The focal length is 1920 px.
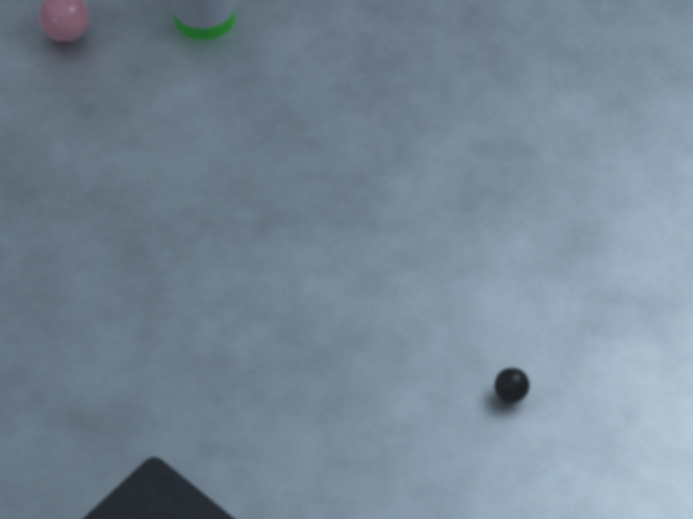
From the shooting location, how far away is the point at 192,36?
1.658 m

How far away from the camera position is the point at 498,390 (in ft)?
4.710

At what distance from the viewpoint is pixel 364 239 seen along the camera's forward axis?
1537mm

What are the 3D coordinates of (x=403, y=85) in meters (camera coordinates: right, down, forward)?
(0.049, -0.147, 1.629)

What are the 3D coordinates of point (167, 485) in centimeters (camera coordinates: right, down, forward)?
(-12.9, 16.3, 139.7)

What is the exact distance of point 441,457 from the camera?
56.04 inches

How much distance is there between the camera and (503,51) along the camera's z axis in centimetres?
165.2

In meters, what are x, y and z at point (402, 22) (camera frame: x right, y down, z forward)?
(0.048, -0.207, 1.671)

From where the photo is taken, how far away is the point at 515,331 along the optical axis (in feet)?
4.879

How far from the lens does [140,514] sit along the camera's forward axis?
4.538 feet

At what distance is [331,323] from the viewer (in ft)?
4.893

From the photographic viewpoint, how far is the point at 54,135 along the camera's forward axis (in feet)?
5.243
